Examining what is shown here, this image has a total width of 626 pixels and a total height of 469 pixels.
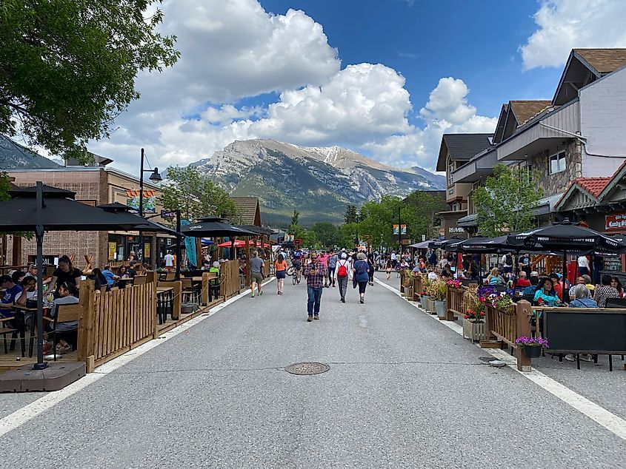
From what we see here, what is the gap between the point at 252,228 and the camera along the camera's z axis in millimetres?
31656

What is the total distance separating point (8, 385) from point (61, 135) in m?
4.45

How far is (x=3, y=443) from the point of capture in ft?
17.4

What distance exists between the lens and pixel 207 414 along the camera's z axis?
6129 millimetres

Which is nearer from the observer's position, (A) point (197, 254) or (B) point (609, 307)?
(B) point (609, 307)

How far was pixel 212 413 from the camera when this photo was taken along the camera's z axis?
244 inches

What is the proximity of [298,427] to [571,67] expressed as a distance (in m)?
27.6

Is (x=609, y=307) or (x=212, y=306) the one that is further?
(x=212, y=306)

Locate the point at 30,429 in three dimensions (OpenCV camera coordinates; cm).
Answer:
(-295, 203, 573)

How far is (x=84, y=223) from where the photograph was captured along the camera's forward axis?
8500mm

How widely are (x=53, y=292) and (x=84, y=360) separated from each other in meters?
3.22

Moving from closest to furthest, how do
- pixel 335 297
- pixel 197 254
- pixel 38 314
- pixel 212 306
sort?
1. pixel 38 314
2. pixel 212 306
3. pixel 335 297
4. pixel 197 254

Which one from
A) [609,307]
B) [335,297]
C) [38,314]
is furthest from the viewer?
[335,297]

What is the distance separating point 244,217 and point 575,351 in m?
49.8

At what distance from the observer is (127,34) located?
943 cm

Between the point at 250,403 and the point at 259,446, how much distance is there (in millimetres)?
1443

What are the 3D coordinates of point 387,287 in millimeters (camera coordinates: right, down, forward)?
(3739, 2647, 27484)

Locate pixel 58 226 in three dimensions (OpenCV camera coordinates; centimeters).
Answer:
(-424, -13, 918)

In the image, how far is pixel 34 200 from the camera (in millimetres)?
8977

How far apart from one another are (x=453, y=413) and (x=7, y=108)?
8.51 m

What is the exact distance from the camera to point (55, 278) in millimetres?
11062

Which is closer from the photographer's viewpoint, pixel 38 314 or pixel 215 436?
pixel 215 436

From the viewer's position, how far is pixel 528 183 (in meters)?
25.2
